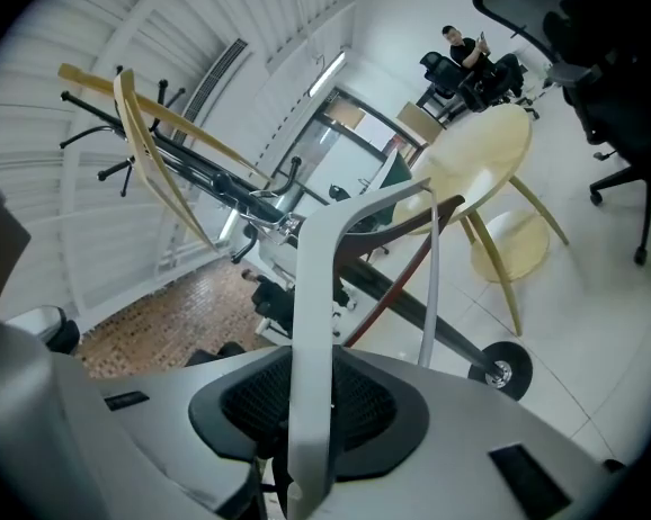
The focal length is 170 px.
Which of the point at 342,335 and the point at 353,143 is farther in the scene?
the point at 353,143

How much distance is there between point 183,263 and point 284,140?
4.70 m

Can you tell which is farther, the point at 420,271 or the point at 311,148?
the point at 311,148

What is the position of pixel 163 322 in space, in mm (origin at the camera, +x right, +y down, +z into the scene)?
(-2888, 1137, 2265)

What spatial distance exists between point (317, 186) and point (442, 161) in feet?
12.12

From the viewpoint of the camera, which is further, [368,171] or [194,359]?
[368,171]

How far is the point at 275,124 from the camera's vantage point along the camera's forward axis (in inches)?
161.57

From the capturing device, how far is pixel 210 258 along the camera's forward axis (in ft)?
14.92

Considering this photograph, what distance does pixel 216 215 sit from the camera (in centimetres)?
440.3

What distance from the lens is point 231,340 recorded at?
3.04 m

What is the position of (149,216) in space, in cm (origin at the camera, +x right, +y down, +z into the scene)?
(-311.0, -79.8, 215.8)

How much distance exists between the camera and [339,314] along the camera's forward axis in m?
3.23

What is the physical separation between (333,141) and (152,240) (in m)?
5.78

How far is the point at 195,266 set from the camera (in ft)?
12.75

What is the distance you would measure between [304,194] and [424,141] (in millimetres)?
4383

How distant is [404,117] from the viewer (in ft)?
14.33

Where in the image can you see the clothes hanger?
(310,299)

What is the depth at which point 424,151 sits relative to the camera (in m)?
4.99
